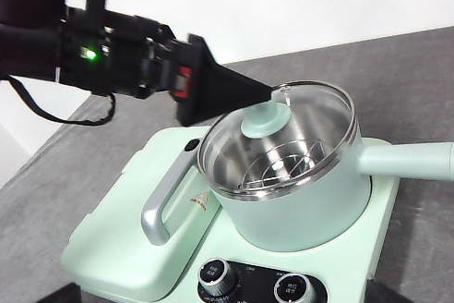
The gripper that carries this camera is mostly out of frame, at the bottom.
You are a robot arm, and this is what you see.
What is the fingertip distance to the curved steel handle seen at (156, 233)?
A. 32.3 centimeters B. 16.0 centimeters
A
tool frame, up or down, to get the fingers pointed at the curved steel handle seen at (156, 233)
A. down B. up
A
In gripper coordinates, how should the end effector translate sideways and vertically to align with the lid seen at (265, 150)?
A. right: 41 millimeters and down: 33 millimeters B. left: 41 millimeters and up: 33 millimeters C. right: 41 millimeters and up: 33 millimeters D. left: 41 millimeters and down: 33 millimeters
A
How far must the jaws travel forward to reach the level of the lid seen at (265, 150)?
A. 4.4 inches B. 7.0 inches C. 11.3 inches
C
